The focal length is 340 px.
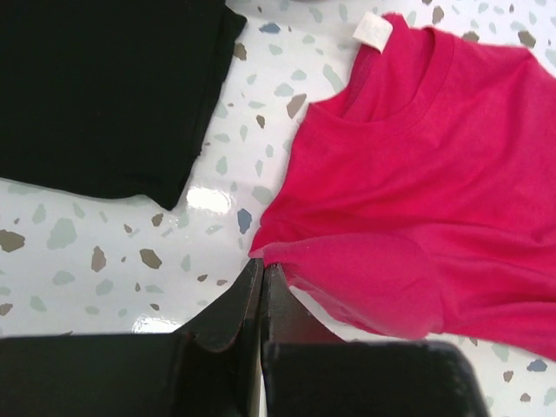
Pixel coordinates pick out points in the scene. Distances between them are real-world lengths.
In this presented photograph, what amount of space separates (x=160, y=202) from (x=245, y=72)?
0.142 meters

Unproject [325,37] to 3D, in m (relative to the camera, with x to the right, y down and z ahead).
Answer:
(0.040, -0.167, 0.323)

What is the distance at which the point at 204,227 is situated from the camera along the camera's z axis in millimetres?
292

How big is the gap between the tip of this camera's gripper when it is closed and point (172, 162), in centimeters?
16.5

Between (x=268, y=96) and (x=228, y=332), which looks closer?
(x=228, y=332)

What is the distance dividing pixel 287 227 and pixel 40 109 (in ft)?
0.726

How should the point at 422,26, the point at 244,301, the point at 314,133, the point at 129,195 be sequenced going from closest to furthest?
the point at 244,301
the point at 129,195
the point at 314,133
the point at 422,26

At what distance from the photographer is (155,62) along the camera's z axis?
283 millimetres

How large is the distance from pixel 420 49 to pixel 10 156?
0.363 meters

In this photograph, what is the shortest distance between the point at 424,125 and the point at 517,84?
0.105m

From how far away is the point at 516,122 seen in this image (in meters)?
0.318

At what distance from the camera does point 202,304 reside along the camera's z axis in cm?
28.4

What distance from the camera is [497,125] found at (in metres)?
0.318

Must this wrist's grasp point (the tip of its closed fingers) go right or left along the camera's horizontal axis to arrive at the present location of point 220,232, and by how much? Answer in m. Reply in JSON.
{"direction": "left", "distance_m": 0.047}

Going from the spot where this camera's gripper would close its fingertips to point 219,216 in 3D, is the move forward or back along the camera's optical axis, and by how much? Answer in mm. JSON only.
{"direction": "forward", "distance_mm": 146}

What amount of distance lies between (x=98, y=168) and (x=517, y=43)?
0.419 m

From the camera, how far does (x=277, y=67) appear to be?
31.5cm

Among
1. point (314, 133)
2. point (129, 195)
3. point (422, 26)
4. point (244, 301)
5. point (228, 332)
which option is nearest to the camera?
point (228, 332)

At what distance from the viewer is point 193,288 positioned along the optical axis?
28.5 cm

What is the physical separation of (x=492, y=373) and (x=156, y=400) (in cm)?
36.0

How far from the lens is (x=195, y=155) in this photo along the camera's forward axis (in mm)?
286

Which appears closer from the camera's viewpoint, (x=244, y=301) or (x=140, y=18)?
(x=244, y=301)

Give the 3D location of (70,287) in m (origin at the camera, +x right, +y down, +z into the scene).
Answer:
(-0.175, 0.063, 0.275)

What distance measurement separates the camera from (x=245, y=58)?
0.313m

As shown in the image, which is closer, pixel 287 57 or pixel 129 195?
pixel 129 195

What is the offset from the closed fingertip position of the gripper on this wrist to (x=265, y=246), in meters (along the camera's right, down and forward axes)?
(-0.007, 0.004, 0.131)

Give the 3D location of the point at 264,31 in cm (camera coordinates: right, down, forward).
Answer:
(-1.8, -17.0, 31.8)
